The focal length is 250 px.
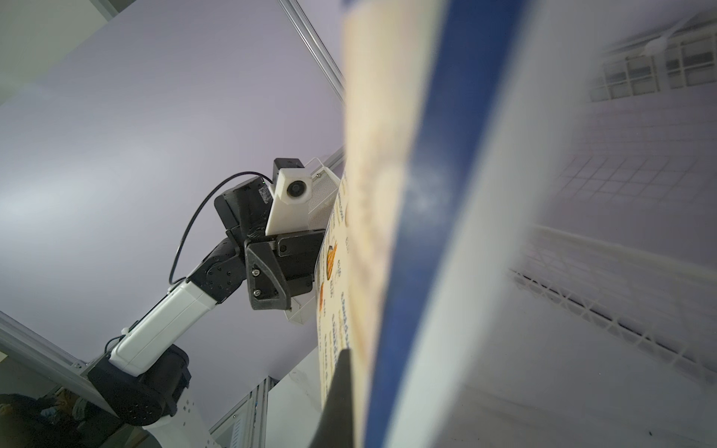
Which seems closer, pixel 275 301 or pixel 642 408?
pixel 275 301

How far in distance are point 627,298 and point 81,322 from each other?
3.824ft

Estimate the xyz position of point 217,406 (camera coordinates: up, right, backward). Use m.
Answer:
(-0.574, -0.447, -0.823)

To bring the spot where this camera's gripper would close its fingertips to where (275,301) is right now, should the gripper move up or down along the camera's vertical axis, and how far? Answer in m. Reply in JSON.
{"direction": "down", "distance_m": 0.024}

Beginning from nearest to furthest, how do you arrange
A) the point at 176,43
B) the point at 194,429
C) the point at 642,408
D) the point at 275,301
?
the point at 275,301 < the point at 642,408 < the point at 194,429 < the point at 176,43

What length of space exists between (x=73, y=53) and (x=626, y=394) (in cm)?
114.9

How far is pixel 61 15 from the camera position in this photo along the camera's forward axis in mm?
647

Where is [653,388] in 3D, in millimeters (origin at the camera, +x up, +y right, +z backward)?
(-204, 385, -323)

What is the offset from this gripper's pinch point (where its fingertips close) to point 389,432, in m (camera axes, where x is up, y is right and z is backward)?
(0.003, 0.008, 0.035)

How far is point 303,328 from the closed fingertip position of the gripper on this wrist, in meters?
0.812

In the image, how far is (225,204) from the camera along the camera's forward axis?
333 mm

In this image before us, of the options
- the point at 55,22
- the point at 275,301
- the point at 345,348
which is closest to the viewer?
the point at 345,348

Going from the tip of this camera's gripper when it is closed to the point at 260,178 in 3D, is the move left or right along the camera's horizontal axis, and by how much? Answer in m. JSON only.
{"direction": "left", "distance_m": 0.126}

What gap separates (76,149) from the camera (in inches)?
23.21

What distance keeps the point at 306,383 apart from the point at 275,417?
114 mm

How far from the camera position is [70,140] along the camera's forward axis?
0.582 m

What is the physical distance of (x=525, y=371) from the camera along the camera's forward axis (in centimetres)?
42.1

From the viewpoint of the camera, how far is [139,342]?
1.225 feet

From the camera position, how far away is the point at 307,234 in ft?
0.952

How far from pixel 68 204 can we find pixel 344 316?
85.0cm

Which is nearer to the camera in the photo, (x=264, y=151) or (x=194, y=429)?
(x=194, y=429)

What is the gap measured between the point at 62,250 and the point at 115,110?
1.158 feet

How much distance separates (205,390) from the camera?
0.797 metres

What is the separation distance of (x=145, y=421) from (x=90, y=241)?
0.480m

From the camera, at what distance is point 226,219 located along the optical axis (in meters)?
0.341

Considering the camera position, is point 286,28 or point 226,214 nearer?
point 226,214

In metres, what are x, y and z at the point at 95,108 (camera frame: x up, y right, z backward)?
(0.239, -0.600, -0.583)
